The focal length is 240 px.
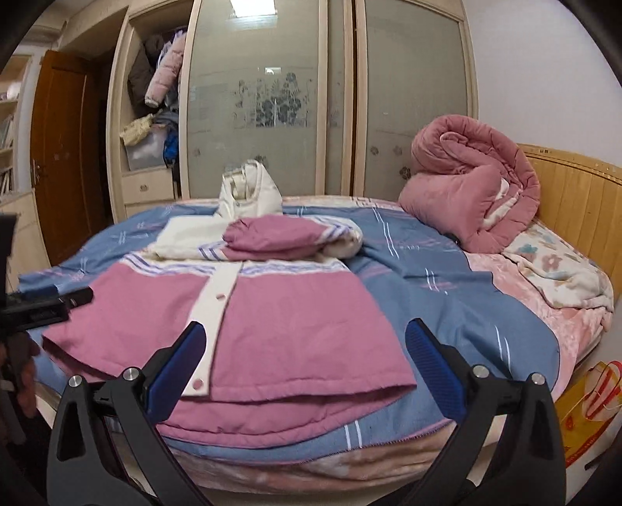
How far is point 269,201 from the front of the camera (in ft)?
2.456

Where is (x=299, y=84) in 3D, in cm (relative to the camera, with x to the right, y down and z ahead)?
(-4.5, -93.3, 108.0)

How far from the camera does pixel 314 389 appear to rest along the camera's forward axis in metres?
0.234

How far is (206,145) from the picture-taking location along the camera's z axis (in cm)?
116.9

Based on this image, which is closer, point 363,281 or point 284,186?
point 363,281

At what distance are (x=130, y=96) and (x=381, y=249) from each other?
1829 millimetres

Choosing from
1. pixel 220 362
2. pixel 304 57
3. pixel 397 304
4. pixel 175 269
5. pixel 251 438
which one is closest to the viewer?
pixel 251 438

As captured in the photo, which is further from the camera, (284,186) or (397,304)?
(284,186)

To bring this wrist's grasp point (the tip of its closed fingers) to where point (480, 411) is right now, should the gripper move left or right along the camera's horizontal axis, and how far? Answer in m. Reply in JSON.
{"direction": "right", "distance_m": 0.049}

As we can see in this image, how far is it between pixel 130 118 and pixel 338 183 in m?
1.528

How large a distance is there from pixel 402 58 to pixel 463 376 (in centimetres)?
166.0

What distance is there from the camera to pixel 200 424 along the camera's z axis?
197 mm

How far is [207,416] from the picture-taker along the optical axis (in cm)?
20.7

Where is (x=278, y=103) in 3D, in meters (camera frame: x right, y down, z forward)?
(-0.161, -0.818, 1.117)

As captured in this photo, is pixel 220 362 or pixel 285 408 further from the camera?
pixel 220 362

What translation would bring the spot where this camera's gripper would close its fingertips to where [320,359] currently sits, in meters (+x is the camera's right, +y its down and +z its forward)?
(0.013, 0.090, 0.139)

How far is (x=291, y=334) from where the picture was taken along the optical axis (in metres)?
0.304

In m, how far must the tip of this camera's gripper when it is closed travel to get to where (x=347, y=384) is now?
0.167

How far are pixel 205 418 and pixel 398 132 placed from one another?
151.2cm

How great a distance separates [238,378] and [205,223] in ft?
1.540

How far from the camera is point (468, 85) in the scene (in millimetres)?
1075

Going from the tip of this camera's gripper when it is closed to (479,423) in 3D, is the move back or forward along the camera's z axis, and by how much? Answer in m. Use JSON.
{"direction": "back", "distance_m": 0.089}

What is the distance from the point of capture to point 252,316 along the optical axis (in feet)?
1.093

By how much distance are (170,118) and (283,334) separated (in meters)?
1.484

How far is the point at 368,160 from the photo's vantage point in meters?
1.285

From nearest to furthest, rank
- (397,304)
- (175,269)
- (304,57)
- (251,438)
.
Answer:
(251,438) → (397,304) → (175,269) → (304,57)

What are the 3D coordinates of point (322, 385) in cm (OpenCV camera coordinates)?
(1.6, 14.8, 24.0)
